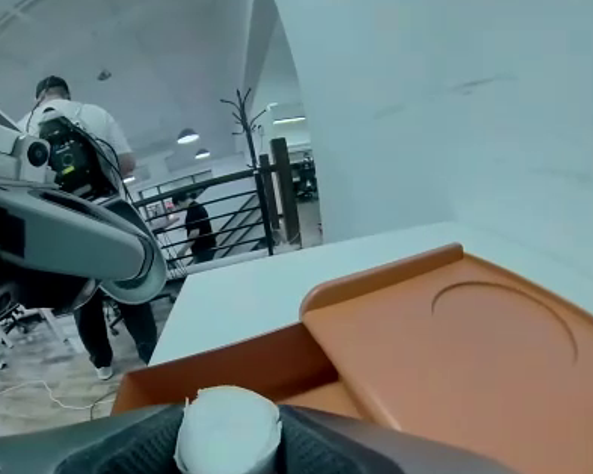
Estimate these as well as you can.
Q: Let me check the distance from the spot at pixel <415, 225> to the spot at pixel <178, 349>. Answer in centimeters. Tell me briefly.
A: 69.5cm or so.
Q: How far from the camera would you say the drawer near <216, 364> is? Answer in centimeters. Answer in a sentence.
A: The camera is 11.7cm from the drawer near <216, 364>.
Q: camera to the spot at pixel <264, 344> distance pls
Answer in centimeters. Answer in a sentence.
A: It's 12.6cm away.
